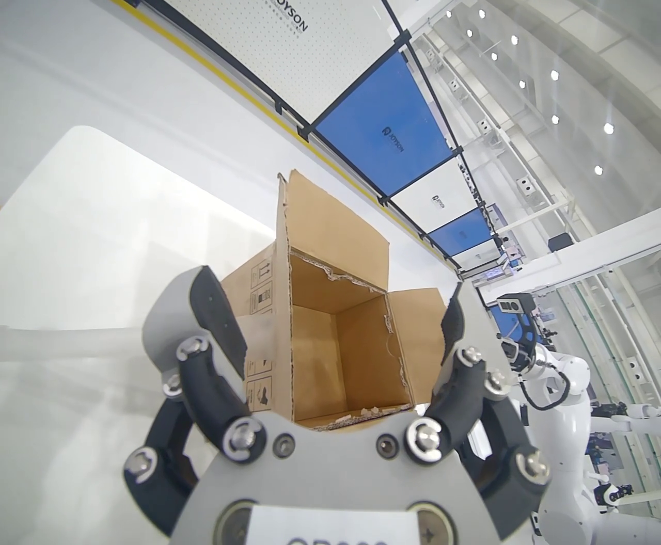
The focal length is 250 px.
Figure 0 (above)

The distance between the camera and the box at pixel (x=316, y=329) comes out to 0.55 m.
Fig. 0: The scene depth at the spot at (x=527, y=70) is 4.83 m.
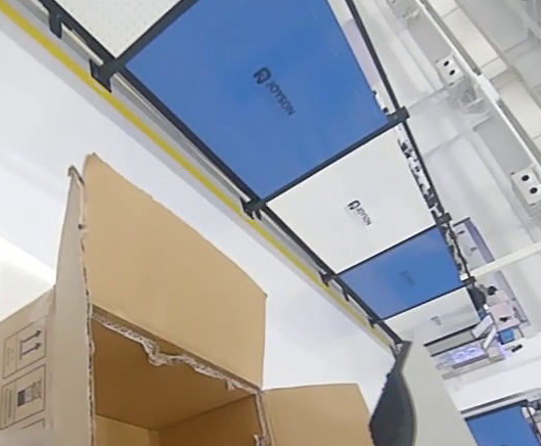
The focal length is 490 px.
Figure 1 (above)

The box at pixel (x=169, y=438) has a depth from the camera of 0.56 m.
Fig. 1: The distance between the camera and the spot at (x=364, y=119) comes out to 3.10 m.
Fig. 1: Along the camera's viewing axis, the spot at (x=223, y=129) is 2.93 m out.
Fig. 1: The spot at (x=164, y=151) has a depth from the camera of 2.76 m.
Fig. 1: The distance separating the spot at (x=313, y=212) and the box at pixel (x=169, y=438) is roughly 3.06 m.
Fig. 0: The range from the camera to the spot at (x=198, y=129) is 1.45 m.
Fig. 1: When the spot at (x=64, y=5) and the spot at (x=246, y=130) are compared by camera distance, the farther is the spot at (x=246, y=130).
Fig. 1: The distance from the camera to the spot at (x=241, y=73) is 2.71 m.
